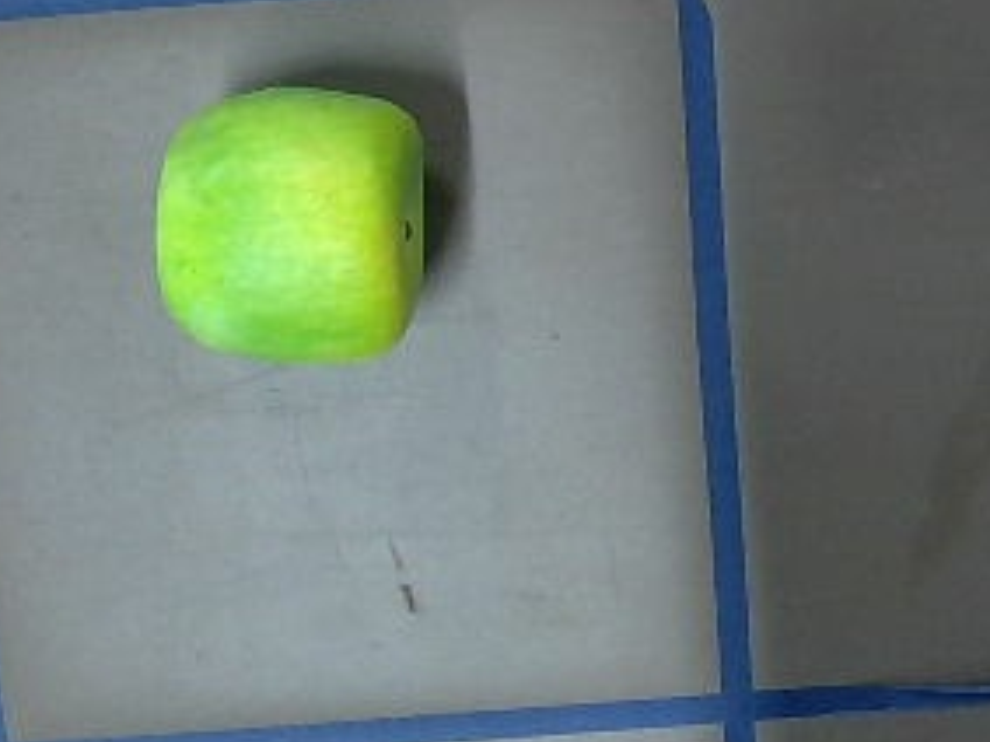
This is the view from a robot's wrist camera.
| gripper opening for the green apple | 0.07m |
